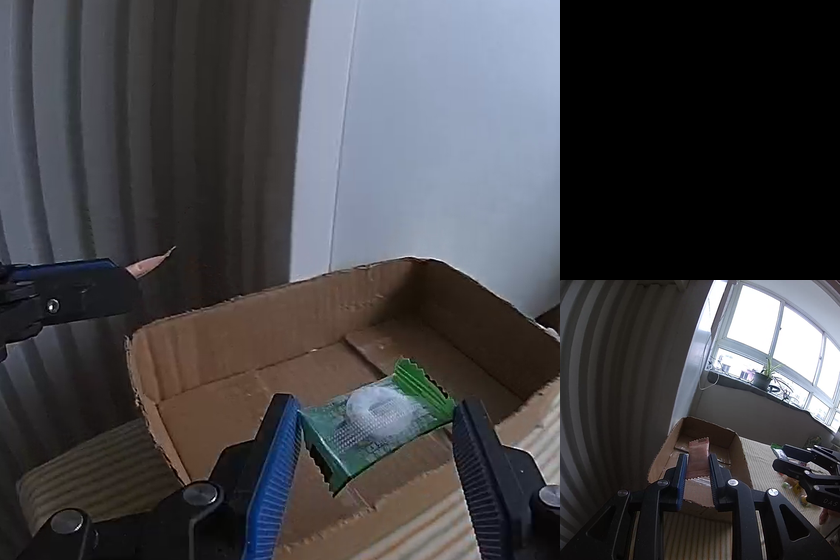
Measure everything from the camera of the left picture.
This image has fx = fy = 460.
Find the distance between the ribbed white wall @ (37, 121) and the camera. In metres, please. Looks like 0.315 metres.
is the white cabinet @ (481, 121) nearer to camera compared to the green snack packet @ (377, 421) No
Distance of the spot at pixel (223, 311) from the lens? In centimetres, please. Estimated at 30.8 centimetres.
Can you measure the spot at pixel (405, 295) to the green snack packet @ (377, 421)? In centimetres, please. My estimate is 28.9 centimetres.
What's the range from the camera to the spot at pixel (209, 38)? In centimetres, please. About 34.4 centimetres from the camera.
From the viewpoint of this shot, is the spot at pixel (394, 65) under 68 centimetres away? Yes
